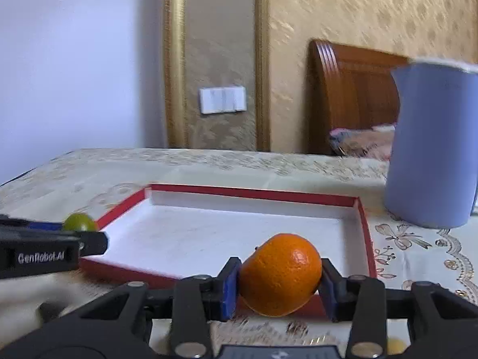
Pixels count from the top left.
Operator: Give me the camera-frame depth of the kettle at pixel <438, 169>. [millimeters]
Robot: about 373mm
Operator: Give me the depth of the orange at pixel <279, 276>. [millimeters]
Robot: about 114mm
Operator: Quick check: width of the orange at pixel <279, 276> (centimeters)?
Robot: about 3.8cm
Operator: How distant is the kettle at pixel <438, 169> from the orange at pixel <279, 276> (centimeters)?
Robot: about 34.5cm
